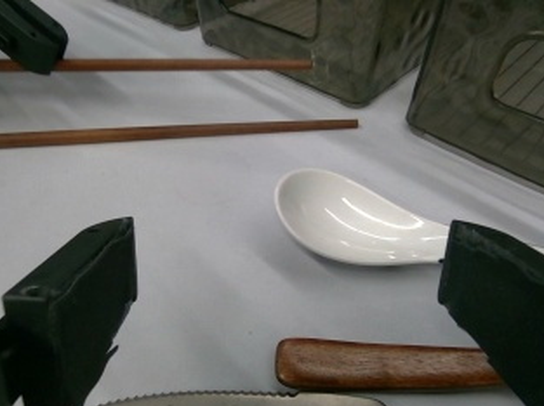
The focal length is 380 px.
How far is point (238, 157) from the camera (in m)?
0.20
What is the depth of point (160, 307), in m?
0.15
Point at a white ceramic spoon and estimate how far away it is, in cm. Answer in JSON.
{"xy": [346, 222], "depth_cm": 15.6}
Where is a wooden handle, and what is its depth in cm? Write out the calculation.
Position in the image: (320, 365)
Endpoints: (389, 346), (389, 389)
Size in pixels = 389 − 346 = 43 px
Real size ≈ 1.3 cm
Depth = focal length × real size ÷ size in pixels = 380 × 1.3 ÷ 43 = 11.5 cm
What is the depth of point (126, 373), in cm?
13.1
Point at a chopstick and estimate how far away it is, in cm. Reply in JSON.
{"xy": [56, 137], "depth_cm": 22.5}
